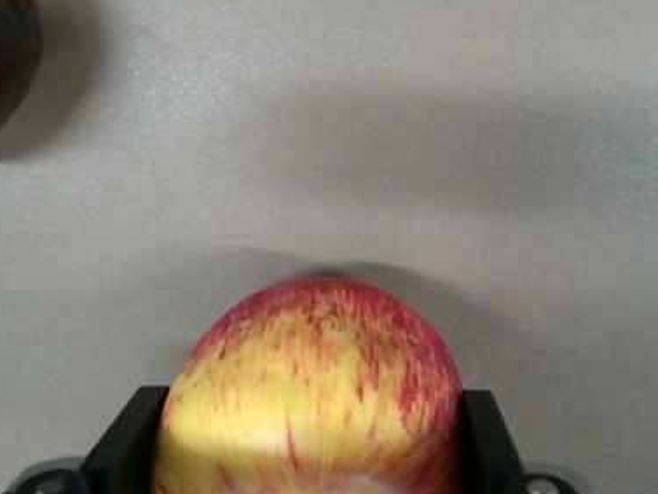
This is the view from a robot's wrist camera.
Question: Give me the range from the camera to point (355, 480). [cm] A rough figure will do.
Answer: That's 12 cm.

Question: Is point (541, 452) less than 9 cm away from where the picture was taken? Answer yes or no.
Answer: No

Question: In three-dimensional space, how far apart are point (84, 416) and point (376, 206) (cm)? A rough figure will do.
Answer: I'd say 10 cm.

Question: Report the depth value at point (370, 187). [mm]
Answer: Somewhere near 184 mm.

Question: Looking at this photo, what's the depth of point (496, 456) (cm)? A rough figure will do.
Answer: The depth is 13 cm.

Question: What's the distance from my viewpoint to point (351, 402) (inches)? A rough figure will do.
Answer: 5 in, roughly.

